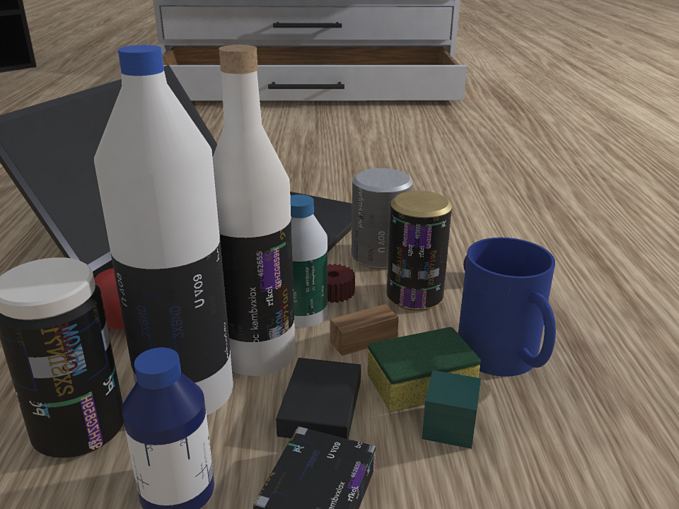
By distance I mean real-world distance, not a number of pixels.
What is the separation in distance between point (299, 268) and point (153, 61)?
0.273 metres

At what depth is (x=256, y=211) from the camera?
54.7cm

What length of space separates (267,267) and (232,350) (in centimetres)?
10.0

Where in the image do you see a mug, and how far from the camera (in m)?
(508,305), 0.591 m

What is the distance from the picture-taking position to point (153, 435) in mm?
440

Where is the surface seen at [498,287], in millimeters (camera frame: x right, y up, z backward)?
(144, -30, -585)

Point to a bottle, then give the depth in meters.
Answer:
(308, 264), 0.664 meters

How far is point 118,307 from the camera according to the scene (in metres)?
0.660

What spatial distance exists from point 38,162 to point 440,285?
49.8 centimetres

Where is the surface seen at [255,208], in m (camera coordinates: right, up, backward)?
(-0.071, 0.039, -0.545)

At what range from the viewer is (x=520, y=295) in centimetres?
58.5

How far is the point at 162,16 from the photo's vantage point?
1.596 meters

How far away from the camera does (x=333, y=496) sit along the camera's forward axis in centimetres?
46.6

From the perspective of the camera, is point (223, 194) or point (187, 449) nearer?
point (187, 449)

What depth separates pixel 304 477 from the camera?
48.1 cm

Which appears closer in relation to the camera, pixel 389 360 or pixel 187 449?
pixel 187 449

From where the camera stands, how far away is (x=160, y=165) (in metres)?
0.463

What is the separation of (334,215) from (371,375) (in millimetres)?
357

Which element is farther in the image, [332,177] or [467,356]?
[332,177]
